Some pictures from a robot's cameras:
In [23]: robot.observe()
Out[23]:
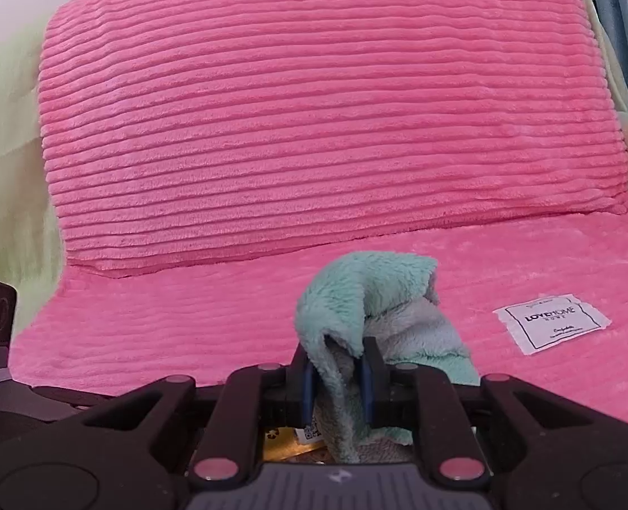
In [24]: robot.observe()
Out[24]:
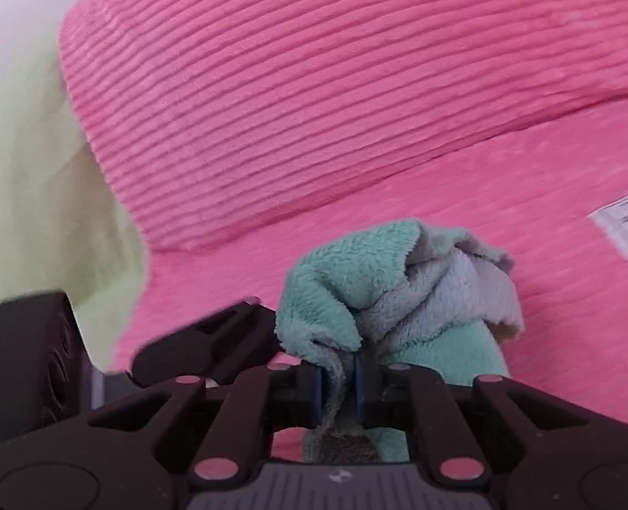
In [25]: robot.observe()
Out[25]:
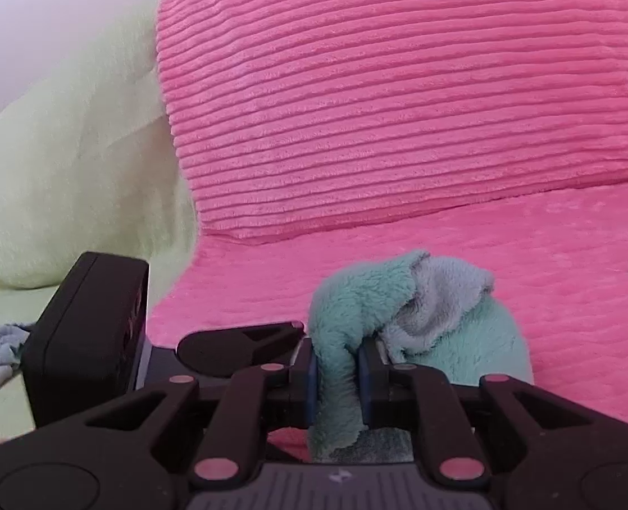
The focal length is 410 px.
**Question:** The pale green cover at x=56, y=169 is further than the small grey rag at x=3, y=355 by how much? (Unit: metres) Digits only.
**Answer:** 0.261

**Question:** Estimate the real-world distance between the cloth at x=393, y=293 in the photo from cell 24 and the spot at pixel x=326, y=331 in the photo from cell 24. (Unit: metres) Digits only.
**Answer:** 0.028

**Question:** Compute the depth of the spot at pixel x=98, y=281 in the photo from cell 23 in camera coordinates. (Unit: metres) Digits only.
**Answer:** 0.558

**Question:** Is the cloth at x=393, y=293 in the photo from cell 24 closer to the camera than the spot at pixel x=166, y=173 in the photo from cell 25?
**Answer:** yes

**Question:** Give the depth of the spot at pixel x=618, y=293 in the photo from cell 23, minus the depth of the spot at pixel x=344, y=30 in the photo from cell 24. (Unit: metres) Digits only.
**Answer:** -0.133

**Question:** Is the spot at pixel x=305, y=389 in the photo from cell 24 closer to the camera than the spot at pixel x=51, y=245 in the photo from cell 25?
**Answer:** yes

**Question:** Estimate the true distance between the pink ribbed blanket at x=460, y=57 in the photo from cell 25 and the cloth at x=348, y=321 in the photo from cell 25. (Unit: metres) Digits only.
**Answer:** 0.460

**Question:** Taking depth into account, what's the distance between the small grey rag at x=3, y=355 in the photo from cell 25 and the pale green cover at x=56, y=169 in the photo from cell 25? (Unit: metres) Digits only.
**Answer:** 0.412

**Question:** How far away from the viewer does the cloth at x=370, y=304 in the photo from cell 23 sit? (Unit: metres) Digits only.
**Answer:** 0.136

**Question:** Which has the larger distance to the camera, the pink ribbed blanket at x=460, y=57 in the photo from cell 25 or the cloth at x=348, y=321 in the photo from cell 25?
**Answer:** pink ribbed blanket

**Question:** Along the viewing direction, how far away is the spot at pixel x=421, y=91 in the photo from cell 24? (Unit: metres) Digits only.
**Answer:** 0.463

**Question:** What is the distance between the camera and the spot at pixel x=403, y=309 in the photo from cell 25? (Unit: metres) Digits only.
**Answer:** 0.136

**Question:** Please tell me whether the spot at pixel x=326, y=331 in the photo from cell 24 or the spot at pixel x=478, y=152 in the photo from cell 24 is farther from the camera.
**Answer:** spot at pixel x=478, y=152 in the photo from cell 24

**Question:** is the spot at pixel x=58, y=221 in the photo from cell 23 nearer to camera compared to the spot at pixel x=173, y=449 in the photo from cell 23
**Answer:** no

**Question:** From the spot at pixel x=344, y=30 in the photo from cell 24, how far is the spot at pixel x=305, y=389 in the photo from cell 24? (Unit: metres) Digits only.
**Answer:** 0.461

